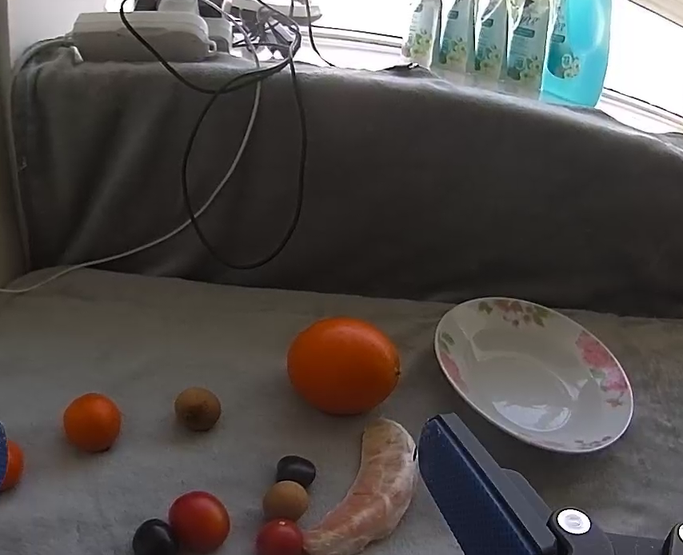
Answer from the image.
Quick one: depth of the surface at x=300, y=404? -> 33.7 cm.
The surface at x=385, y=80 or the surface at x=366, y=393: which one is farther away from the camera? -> The surface at x=385, y=80.
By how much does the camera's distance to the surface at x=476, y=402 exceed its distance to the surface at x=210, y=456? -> 5.7 cm.
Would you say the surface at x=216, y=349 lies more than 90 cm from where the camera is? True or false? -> False.
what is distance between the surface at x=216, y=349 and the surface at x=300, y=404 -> 8.2 cm.
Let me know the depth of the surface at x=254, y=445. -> 29.8 cm.
